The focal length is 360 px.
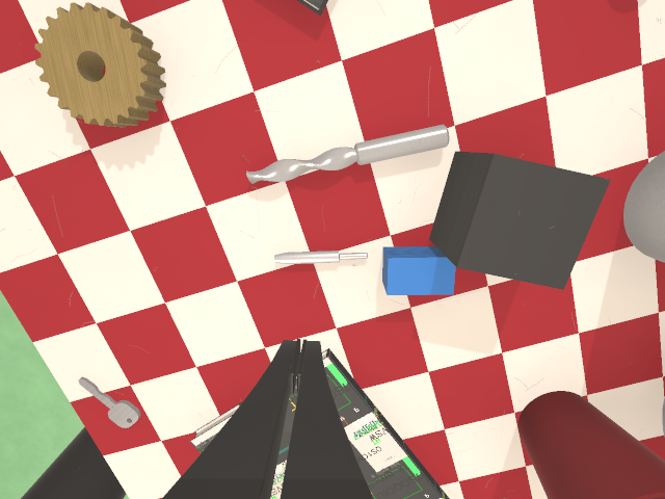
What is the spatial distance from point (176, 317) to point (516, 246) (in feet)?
0.69

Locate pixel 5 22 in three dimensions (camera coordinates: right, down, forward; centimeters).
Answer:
(-17.7, -12.3, 19.3)

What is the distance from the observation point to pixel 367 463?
26.2cm

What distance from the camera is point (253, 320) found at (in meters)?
0.24

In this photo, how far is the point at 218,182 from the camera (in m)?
0.22

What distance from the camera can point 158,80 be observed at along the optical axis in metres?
0.19

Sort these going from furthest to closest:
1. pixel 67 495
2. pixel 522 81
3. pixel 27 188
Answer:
1. pixel 67 495
2. pixel 27 188
3. pixel 522 81

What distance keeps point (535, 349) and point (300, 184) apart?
19.4 cm

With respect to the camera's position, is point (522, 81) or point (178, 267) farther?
point (178, 267)

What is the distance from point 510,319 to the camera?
0.784 feet

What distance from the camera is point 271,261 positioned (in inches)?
9.03

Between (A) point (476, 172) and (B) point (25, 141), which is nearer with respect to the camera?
(A) point (476, 172)

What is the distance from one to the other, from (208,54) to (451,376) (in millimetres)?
255

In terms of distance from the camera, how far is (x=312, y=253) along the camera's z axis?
222 mm

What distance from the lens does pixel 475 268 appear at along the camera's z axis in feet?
0.56

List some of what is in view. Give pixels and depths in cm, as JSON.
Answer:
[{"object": "key", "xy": [117, 410], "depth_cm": 26.0}, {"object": "cube", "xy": [515, 217], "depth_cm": 16.5}, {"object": "cup", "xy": [586, 451], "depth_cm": 20.2}, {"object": "block", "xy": [417, 271], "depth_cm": 20.6}, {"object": "plug", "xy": [316, 257], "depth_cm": 22.1}, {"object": "gear", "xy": [84, 67], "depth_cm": 18.5}]

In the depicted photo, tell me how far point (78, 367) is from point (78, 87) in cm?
18.8

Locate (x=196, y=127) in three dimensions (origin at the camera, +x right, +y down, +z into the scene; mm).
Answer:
(-79, -71, 207)
